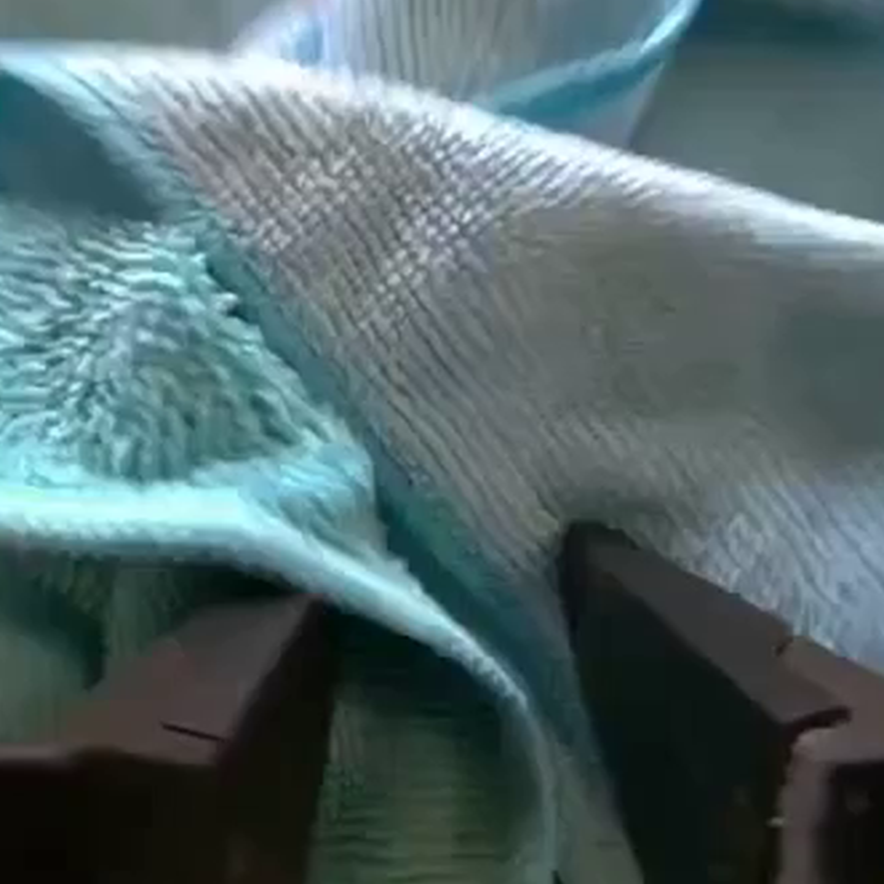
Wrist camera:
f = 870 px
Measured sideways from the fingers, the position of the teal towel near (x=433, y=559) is 0.2 inches left.
